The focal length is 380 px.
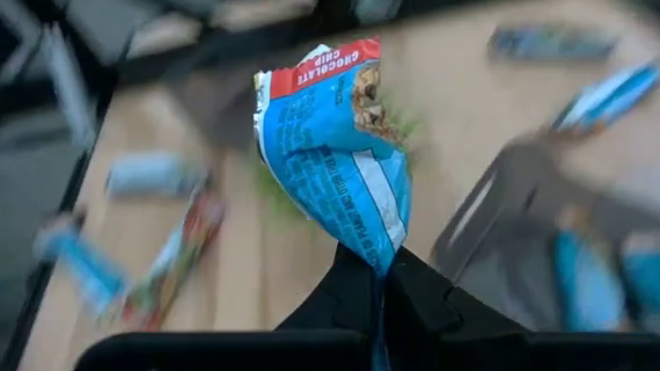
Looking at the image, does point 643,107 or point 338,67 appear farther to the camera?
point 643,107

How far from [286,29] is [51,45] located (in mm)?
305

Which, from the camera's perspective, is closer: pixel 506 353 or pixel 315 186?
pixel 506 353

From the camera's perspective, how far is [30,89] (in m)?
0.593

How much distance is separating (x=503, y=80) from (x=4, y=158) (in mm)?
673

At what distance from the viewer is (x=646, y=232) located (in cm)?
25.9

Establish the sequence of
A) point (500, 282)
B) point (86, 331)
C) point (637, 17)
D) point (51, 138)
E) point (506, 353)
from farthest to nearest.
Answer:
point (51, 138) > point (637, 17) > point (86, 331) > point (500, 282) > point (506, 353)

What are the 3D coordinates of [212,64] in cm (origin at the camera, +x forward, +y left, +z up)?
(44.5, 13.9, 14.3)

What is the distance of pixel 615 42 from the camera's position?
0.433 m

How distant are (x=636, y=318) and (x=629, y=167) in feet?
0.525

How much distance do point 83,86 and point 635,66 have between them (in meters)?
0.692

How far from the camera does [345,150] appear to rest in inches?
3.33

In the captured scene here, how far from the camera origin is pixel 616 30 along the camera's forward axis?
1.462 ft

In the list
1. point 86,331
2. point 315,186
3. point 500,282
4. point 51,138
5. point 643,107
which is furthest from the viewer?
point 51,138

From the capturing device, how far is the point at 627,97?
37.1 centimetres

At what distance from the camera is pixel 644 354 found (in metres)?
0.034

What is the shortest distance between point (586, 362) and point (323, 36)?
556 millimetres

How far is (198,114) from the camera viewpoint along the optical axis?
44.1 centimetres

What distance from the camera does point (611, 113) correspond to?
36.9 centimetres

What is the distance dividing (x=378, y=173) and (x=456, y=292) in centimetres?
3.1

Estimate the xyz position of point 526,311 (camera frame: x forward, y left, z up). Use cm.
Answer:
(28.0, -14.9, -9.6)

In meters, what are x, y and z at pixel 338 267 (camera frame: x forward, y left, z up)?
(0.084, -0.002, -0.018)

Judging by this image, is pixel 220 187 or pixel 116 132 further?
pixel 116 132
